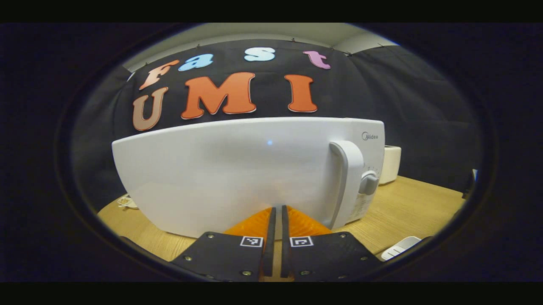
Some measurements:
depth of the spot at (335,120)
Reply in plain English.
The spot at (335,120) has a depth from the camera of 4.9 in.
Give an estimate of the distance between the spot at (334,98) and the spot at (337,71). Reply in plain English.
Taking depth into account, the spot at (334,98) and the spot at (337,71) are 7.9 in apart.
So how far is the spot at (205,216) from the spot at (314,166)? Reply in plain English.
The spot at (205,216) and the spot at (314,166) sit about 5.7 in from each other.
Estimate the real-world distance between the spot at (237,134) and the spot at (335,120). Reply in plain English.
From the spot at (237,134) to the spot at (335,120) it is 3.9 in.
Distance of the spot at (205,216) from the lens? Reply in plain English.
As far as I can tell, the spot at (205,216) is 5.3 in from the camera.
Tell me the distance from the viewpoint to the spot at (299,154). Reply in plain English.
In this image, the depth of the spot at (299,154) is roughly 5.1 in.
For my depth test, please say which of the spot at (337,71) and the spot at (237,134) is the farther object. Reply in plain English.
Of the spot at (337,71) and the spot at (237,134), the camera is farther from the spot at (337,71).
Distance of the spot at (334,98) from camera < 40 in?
Yes.
